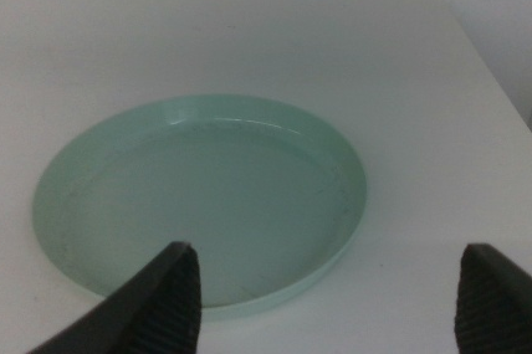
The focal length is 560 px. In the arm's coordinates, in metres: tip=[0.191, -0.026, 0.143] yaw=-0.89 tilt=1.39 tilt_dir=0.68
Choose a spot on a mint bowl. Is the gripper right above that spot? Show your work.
Mint bowl: at (198, 199)
Spot straight below the gripper: below the image
Gap right in the image: about -0.068 m
Gap up in the image: about 0.184 m
Image right, in the arm's axes = (cos(yaw), sin(yaw)) = (cos(-0.89), sin(-0.89)) = (0.629, -0.777)
Image up, in the arm's axes = (-sin(yaw), cos(yaw)) = (0.777, 0.629)
Move = gap right * image right + gap up * image up = -0.068 * (0.629, -0.777) + 0.184 * (0.777, 0.629) = (0.100, 0.169) m
Goal = tip + move = (0.191, -0.026) + (0.100, 0.169) = (0.291, 0.143) m
Distance to move = sqrt(0.100^2 + 0.169^2) = 0.196 m
Lined up (within 0.02 m)? 0.196 >= 0.02, so no
